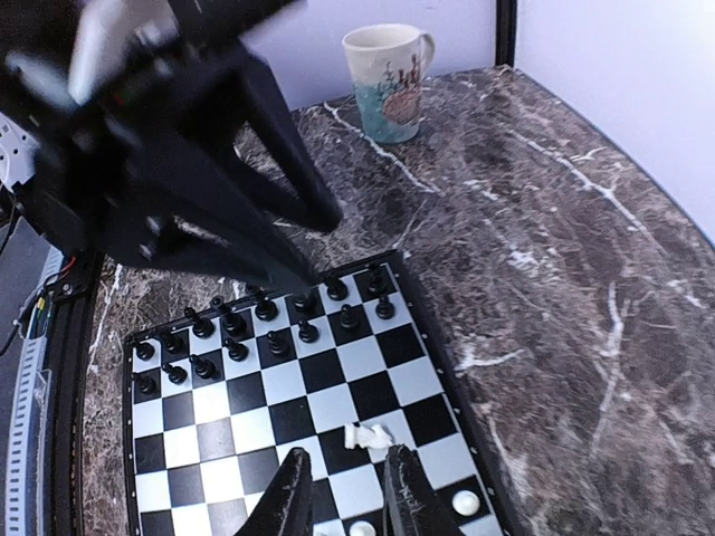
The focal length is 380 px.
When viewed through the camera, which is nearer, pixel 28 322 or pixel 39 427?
pixel 39 427

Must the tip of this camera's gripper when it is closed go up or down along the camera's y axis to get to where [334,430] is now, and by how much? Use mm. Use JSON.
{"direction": "down", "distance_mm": 63}

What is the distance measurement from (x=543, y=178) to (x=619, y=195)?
0.321 feet

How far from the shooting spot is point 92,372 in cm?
33.2

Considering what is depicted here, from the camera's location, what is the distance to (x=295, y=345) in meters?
0.304

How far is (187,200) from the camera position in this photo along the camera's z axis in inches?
4.05

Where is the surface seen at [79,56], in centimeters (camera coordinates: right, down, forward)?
(-7.5, -6.0, 7.8)

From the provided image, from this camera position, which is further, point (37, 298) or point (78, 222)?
point (37, 298)

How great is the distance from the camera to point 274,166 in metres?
0.488

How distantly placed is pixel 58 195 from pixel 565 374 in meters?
0.330

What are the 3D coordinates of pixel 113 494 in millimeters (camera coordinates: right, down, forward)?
(-205, 197, 252)

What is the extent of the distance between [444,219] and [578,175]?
7.42 inches

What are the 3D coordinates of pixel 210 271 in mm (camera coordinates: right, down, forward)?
(-52, 1, 140)

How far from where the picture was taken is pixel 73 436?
292 millimetres

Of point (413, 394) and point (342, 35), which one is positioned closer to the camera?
point (413, 394)

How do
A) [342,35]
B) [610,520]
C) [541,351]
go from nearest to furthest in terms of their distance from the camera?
[610,520]
[541,351]
[342,35]

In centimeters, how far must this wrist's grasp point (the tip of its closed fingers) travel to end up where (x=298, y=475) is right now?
2.1

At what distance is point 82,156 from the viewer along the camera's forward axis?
0.089 m

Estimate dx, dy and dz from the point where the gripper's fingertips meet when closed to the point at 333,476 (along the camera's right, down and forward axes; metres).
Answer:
(-0.010, 0.089, 0.141)

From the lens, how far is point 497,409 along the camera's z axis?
26.0cm

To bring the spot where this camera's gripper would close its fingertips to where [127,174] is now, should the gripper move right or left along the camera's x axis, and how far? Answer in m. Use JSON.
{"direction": "left", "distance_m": 0.062}

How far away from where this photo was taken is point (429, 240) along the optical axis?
14.55 inches

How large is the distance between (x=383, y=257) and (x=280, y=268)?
221 mm

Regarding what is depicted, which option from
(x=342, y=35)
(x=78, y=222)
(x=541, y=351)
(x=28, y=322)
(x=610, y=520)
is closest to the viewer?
(x=78, y=222)

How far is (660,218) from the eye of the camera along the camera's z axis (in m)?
0.337

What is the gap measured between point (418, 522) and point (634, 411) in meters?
0.282

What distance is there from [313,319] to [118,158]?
9.24 inches
